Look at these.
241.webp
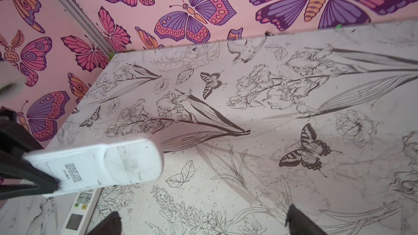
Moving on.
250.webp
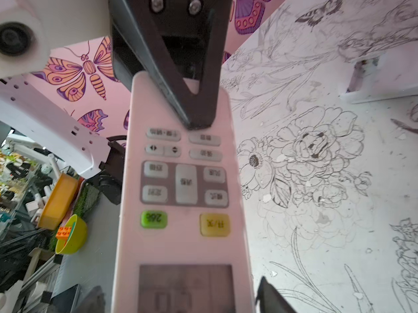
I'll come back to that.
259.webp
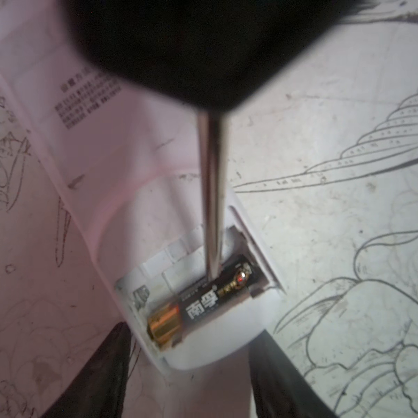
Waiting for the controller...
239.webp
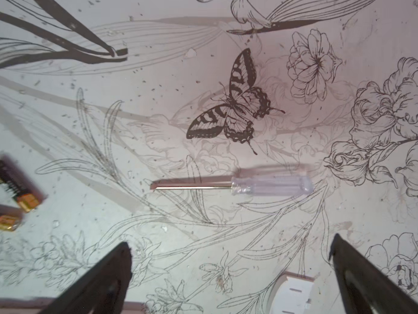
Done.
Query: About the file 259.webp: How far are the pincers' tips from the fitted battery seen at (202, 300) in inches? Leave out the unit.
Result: 0.8
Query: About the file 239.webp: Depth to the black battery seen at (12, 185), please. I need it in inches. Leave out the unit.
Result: 6.0
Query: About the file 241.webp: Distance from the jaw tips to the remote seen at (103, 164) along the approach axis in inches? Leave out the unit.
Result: 3.5
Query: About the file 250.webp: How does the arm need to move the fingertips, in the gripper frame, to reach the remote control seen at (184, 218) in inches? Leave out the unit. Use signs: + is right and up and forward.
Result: (0.1, 1.2, 0.5)
